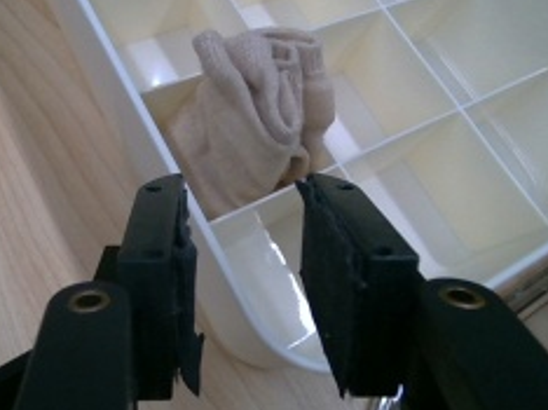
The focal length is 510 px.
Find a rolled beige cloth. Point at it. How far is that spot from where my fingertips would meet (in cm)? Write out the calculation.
Where the fingertips would meet: pixel (243, 210), depth ≈ 11.2 cm
Rolled beige cloth: pixel (258, 120), depth ≈ 16.4 cm
Forward = object depth - fingertip depth = 16.4 - 11.2 = 5.2 cm
Right of the fingertips ≈ 0.9 cm
Down from the fingertips ≈ -2.6 cm
Distance = sqrt(forward^2 + right^2 + down^2) = sqrt(5.2^2 + 0.9^2 + (-2.6)^2) = 5.9 cm
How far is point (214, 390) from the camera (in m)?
0.199
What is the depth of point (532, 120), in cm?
24.7
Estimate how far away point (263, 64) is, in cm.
16.3
